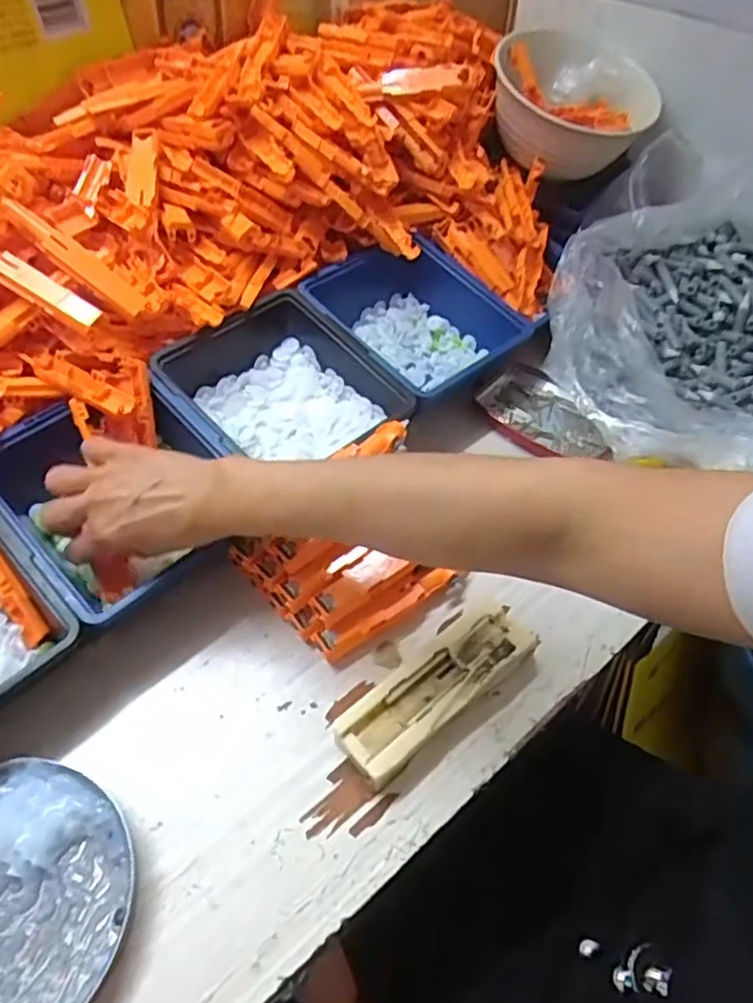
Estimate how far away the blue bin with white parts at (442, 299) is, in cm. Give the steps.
Opposite edges: (358, 252), (484, 378)
True span ≈ 16.2 cm
Span in pixels = √((484 - 358)² + (378 - 252)²) = 178 px
Focal length ≈ 660 px
Depth = focal length · true span / span in pixels = 660 · 16.2 / 178 = 60.1 cm
